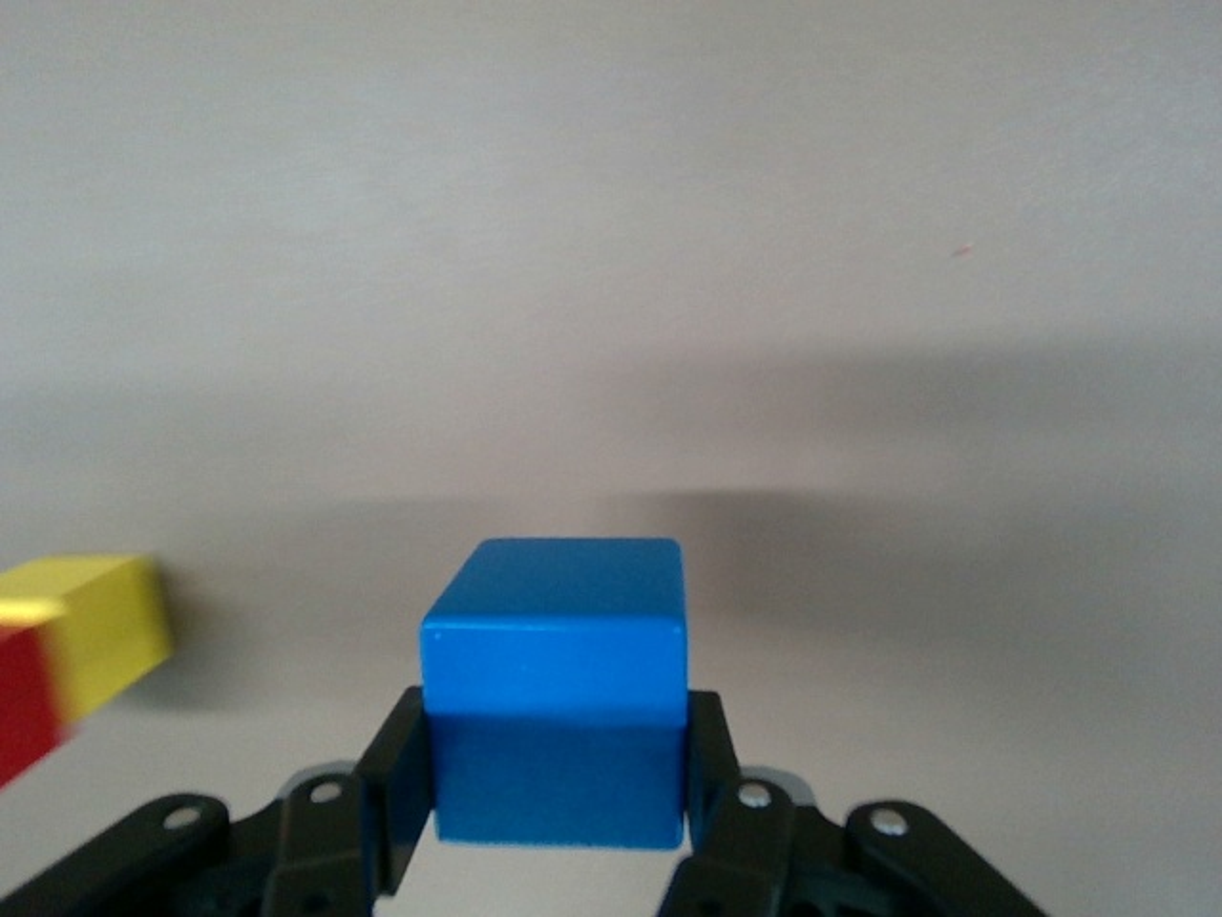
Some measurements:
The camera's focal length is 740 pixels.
If this photo were mirrored by mistake, on which side of the red block at (21, 705) would the blue block at (554, 705) appear, right or left? Left.
Would pushing the red block at (21, 705) to the left, as seen from the camera, move it toward the blue block at (554, 705)? No.
